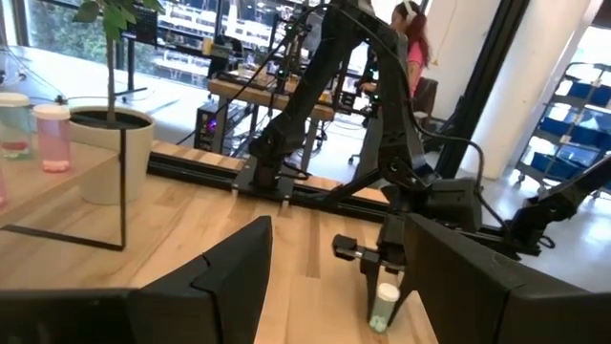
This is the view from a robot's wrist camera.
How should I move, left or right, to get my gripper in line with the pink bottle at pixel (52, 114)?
left
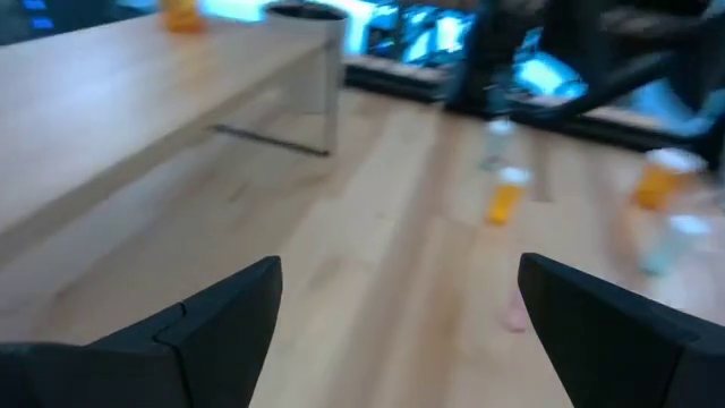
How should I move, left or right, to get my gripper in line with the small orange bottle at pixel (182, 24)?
left
